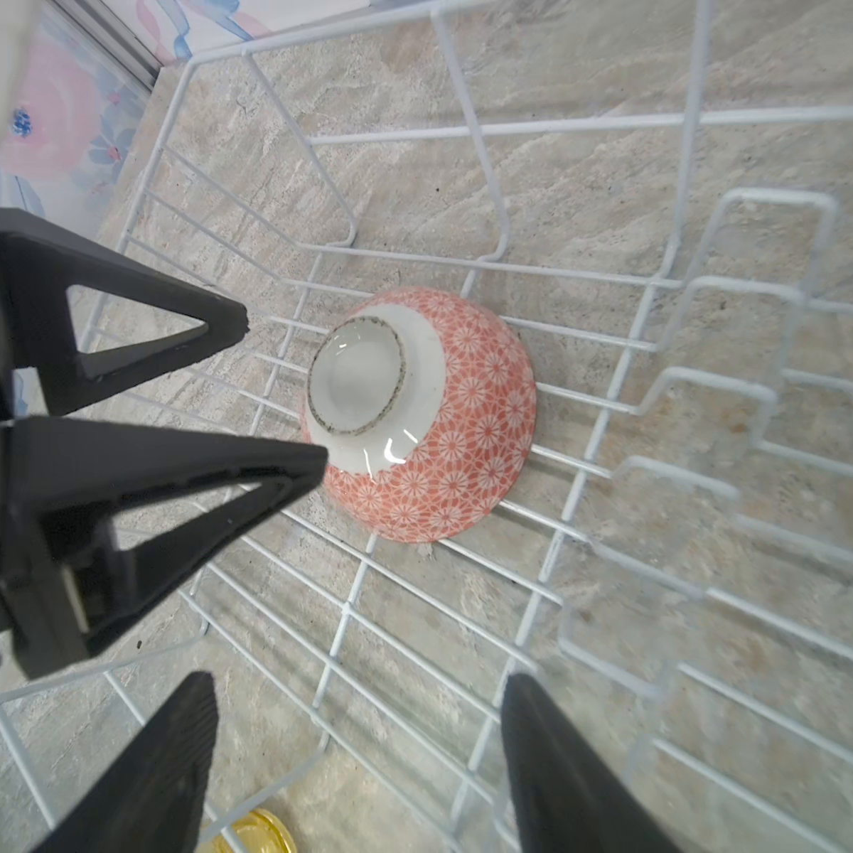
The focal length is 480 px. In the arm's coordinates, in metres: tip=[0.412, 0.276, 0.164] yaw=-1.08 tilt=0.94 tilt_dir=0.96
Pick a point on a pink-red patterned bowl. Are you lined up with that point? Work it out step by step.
Pink-red patterned bowl: pixel (419, 406)
Going straight down, the gripper lands at: (519, 647)
Offset right in the image ≈ -0.013 m
Offset up in the image ≈ 0.083 m
Image right, in the arm's axes = (cos(yaw), sin(yaw)) = (cos(-1.08), sin(-1.08)) = (0.471, -0.882)
Image up, in the arm's axes = (-sin(yaw), cos(yaw)) = (0.882, 0.471)
Move = offset right × image right + offset up × image up = -0.013 × (0.471, -0.882) + 0.083 × (0.882, 0.471) = (0.067, 0.051) m
New position = tip + move = (0.412, 0.276) + (0.067, 0.051) = (0.479, 0.327) m
Length of the move = √(0.067² + 0.051²) = 0.084 m
Lined up (within 0.02 m)? 0.084 ≥ 0.02, so no
